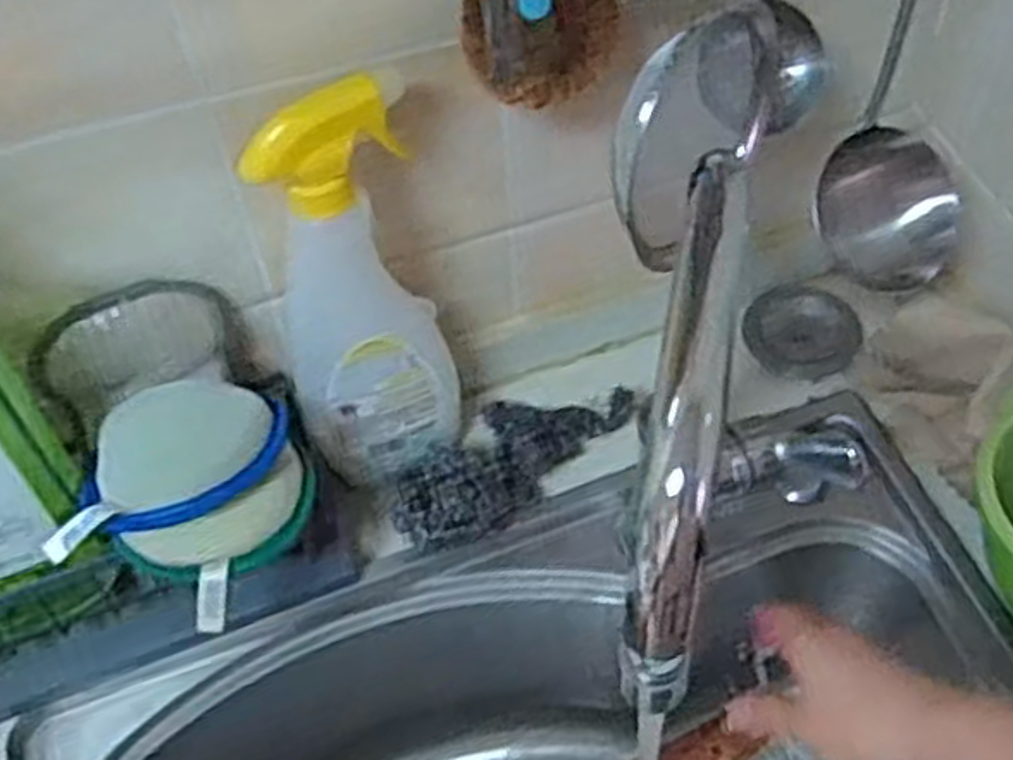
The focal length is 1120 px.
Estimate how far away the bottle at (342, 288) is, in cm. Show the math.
Endpoints: (305, 93), (397, 472)
Real span ≈ 21.5 cm
Span in pixels = √((397 - 305)² + (472 - 93)²) = 390 px
Depth = focal length · real span / span in pixels = 1120 · 21.5 / 390 = 61.7 cm
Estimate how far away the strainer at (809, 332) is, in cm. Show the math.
Endpoints: (741, 332), (863, 332)
Real span ≈ 8.9 cm
Span in pixels = 863 - 741 = 122 px
Depth = focal length · real span / span in pixels = 1120 · 8.9 / 122 = 81.7 cm
